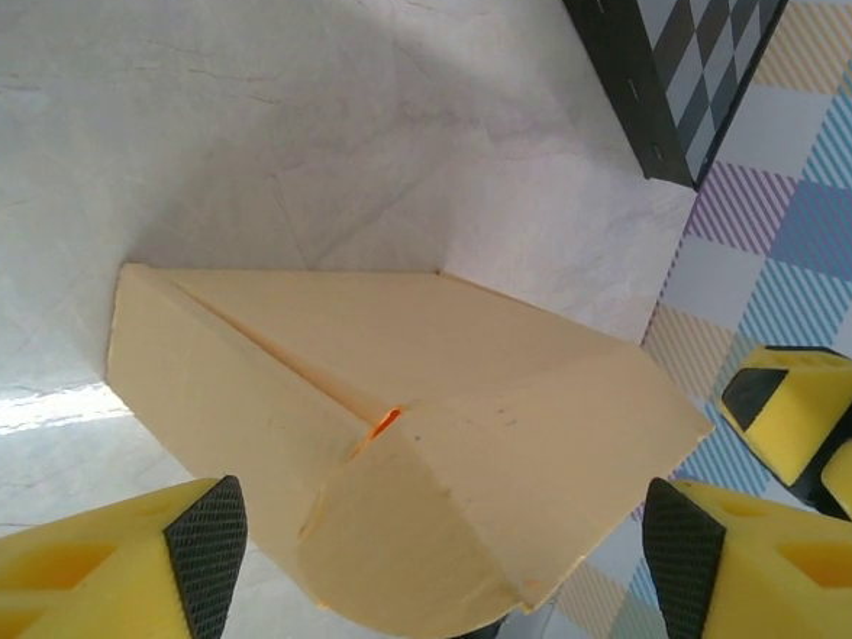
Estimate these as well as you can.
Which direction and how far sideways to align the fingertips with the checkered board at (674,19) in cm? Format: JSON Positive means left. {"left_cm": -12.1}
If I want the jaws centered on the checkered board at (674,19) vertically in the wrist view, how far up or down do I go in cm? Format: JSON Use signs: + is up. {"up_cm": 7.2}
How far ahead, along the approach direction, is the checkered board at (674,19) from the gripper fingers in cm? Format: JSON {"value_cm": 25.6}
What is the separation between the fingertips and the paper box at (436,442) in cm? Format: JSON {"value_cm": 1.8}
